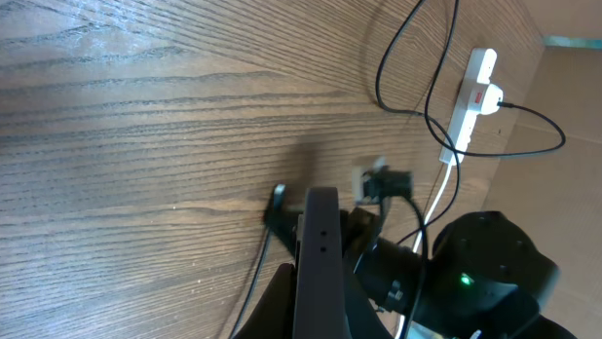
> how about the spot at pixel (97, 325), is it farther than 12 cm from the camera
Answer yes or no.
yes
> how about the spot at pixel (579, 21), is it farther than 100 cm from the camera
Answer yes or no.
no
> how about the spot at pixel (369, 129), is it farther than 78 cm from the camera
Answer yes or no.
no
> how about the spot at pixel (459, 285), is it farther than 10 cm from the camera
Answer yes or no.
yes
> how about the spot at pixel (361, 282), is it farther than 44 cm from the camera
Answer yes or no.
no
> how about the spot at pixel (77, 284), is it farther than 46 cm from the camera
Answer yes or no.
no
